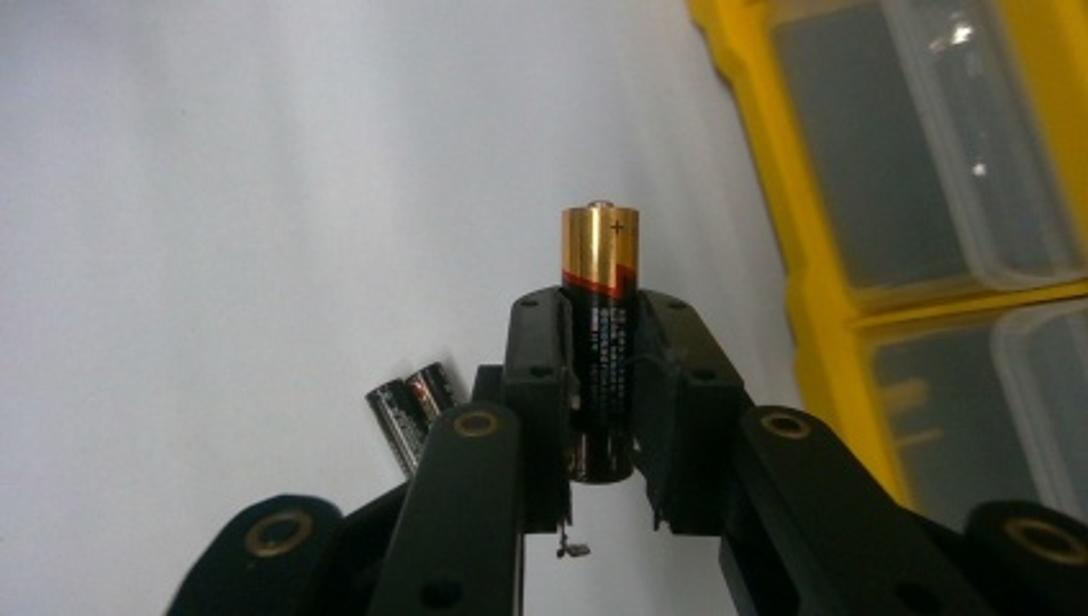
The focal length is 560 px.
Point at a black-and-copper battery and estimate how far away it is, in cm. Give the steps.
Location: (601, 224)
Edges: (600, 204), (600, 481)
Size in the image = 481 − 204 = 277 px
Real size ≈ 5.2 cm
Distance from the camera = focal length × real size ÷ size in the image = 560 × 5.2 ÷ 277 = 10.5 cm
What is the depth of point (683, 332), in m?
0.089
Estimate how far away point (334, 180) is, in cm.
21.1
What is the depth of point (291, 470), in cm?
19.8
